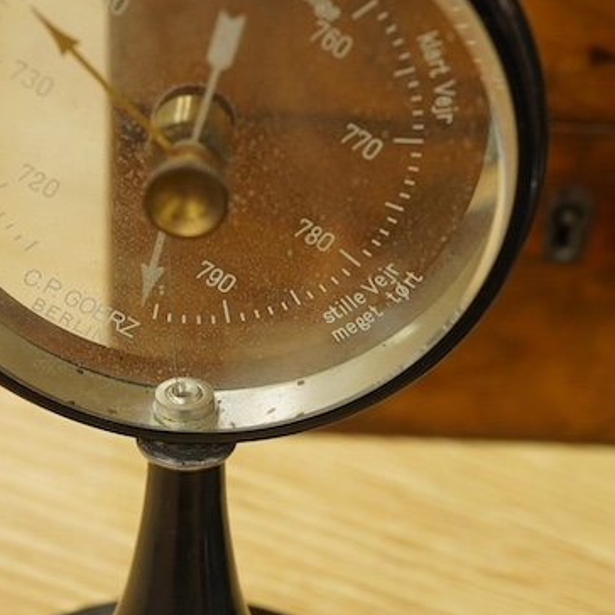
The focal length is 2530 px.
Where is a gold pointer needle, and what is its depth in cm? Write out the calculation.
Pixel: (102, 81)
Endpoints: (31, 9), (168, 147)
Span in the image = sqrt((168 - 31)^2 + (147 - 9)^2) = 194 px
True span ≈ 3.0 cm
Depth = focal length * true span / span in the image = 2530 * 3.0 / 194 = 39.1 cm
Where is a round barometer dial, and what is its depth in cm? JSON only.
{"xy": [193, 119], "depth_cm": 39.6}
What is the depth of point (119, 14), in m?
0.39
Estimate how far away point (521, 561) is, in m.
0.58
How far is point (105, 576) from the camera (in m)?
0.57
